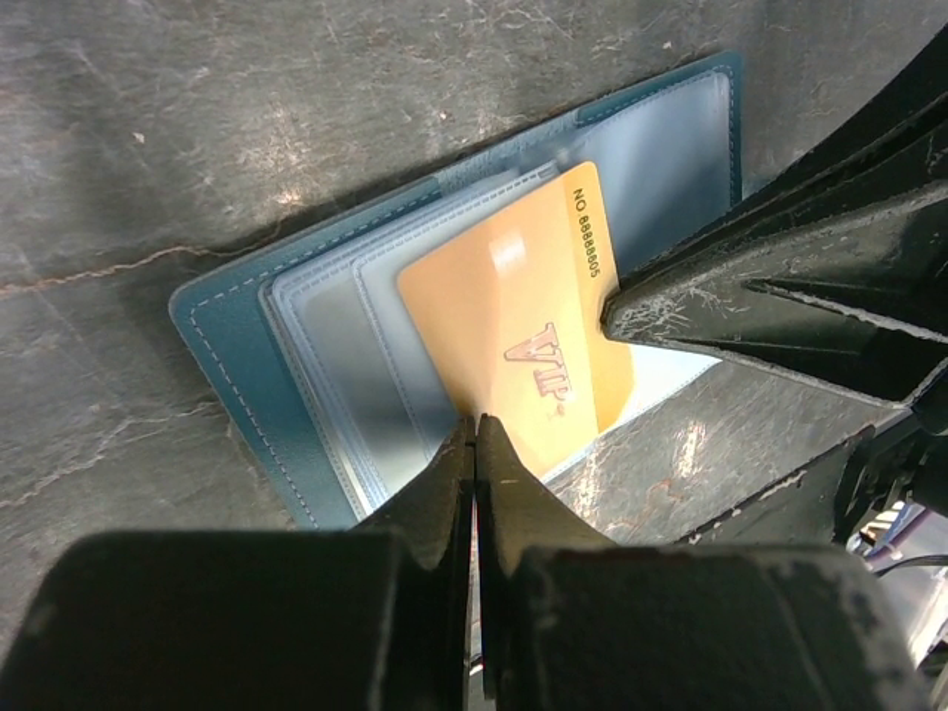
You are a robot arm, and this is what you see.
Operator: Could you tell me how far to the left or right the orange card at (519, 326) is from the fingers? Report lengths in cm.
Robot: Roughly 1.1 cm right for the orange card at (519, 326).
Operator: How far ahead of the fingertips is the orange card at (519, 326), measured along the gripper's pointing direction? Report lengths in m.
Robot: 0.021 m forward.
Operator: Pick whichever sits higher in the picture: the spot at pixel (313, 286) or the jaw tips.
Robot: The spot at pixel (313, 286) is higher in the picture.
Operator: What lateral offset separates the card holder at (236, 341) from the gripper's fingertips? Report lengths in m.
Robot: Around 0.047 m left.
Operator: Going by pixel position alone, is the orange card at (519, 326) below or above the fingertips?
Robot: The orange card at (519, 326) appears above the fingertips in the 2D image.
